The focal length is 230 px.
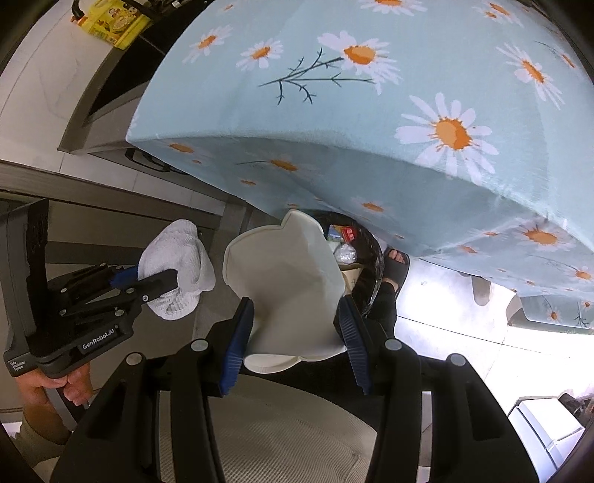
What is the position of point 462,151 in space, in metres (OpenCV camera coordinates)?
(0.082, -0.046, 0.081)

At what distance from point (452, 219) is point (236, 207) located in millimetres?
1080

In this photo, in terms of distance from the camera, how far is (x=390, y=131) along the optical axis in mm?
95

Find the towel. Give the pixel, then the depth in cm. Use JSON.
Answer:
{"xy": [178, 256], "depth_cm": 16.5}

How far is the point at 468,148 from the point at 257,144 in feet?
0.41

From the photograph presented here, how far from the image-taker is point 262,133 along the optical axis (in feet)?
0.40

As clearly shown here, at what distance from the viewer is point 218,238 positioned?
3.763 feet

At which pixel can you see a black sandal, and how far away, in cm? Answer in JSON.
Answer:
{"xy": [395, 266], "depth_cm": 85.1}

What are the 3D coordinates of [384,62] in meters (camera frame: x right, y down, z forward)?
(0.054, -0.110, 0.095)

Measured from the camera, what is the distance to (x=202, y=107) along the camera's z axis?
0.460 ft

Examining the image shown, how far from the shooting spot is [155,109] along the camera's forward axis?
0.548 feet

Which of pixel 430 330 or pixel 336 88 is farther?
pixel 430 330

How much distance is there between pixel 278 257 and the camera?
5.01 inches

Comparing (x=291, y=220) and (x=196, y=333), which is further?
(x=196, y=333)

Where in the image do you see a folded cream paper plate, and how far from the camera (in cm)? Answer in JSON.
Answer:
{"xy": [286, 275], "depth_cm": 12.2}

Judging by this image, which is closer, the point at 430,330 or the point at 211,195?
the point at 430,330

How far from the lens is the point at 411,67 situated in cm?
8.9

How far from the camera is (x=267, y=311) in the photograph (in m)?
0.12

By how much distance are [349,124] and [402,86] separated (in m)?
0.04

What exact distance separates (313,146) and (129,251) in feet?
2.87

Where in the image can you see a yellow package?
(111, 22)

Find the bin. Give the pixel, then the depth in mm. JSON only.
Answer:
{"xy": [367, 260], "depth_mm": 467}
